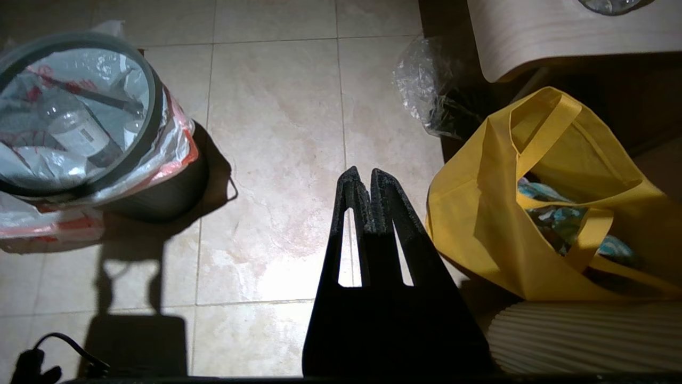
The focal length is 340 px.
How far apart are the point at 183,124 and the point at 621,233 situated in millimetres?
672

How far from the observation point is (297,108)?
779mm

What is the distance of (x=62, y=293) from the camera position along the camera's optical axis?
65.9cm

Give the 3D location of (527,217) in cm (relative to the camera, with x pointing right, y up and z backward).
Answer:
(20.8, -2.7, -38.3)

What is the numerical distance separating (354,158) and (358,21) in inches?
14.53

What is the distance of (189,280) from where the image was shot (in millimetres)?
671

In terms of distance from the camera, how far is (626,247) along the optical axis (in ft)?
1.634

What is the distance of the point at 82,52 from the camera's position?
0.520m

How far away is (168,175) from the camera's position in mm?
493

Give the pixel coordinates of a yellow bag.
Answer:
(538,208)

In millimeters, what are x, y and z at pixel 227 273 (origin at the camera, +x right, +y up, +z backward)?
(-226, -158, -676)

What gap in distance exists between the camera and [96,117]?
59.5cm

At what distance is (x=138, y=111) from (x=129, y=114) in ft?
0.093

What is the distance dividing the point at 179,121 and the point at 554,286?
0.564m

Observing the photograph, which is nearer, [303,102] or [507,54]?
[507,54]

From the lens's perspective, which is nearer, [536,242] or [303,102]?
[536,242]

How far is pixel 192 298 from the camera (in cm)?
66.1

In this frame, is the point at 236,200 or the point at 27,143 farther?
the point at 236,200
